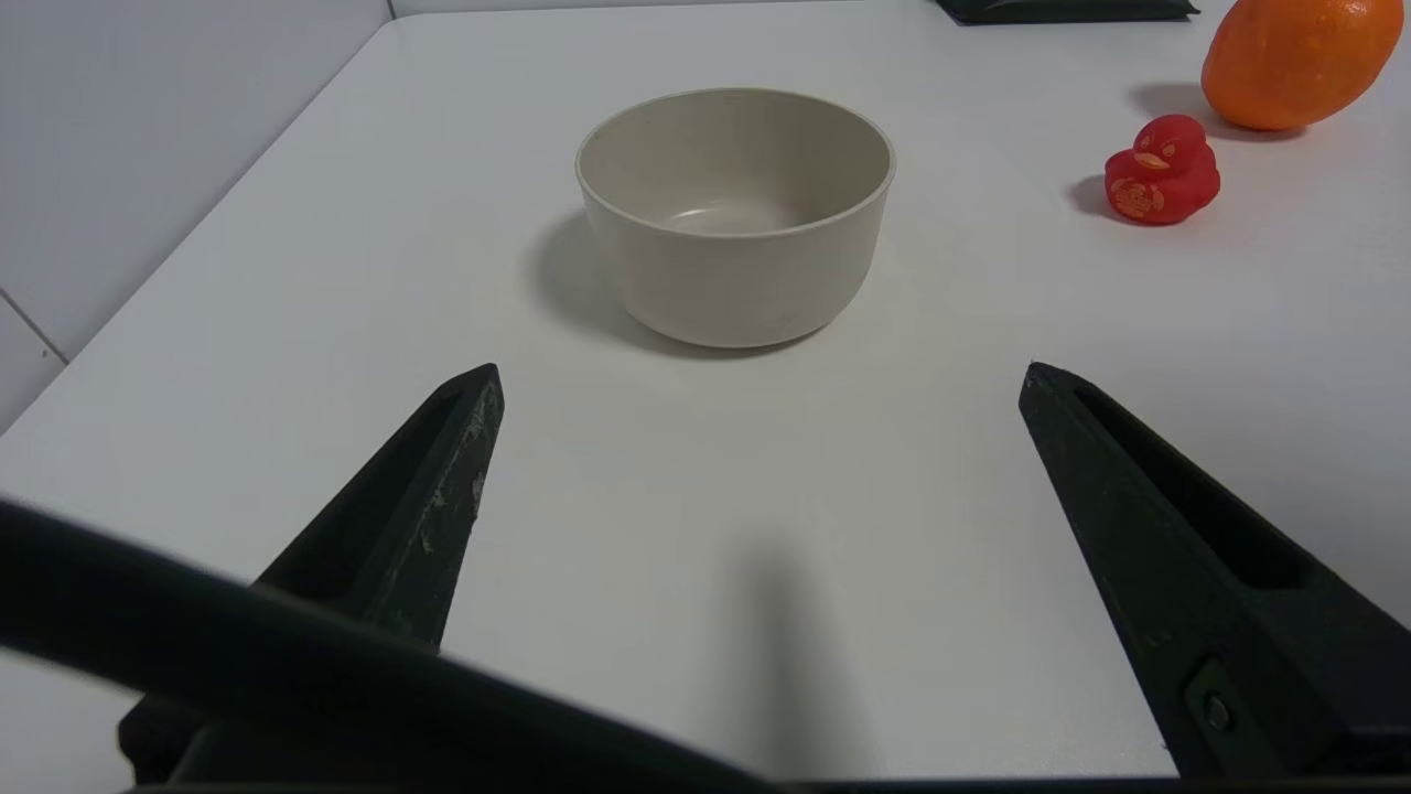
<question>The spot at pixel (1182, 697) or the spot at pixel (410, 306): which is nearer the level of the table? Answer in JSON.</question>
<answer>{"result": "spot at pixel (410, 306)"}</answer>
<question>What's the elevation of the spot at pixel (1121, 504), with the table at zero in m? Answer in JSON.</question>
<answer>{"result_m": 0.102}</answer>
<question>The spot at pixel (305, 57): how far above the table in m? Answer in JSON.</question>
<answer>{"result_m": 0.021}</answer>
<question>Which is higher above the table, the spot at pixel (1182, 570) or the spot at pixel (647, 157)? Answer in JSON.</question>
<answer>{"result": "spot at pixel (1182, 570)"}</answer>
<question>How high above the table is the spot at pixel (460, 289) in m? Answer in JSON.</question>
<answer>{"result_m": 0.000}</answer>
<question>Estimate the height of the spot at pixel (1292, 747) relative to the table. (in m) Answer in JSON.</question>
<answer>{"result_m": 0.107}</answer>
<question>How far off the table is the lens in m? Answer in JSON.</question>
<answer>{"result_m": 0.177}</answer>
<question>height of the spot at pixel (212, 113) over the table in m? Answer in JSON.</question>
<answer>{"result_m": 0.033}</answer>
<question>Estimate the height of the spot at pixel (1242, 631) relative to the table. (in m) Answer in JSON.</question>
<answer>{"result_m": 0.110}</answer>
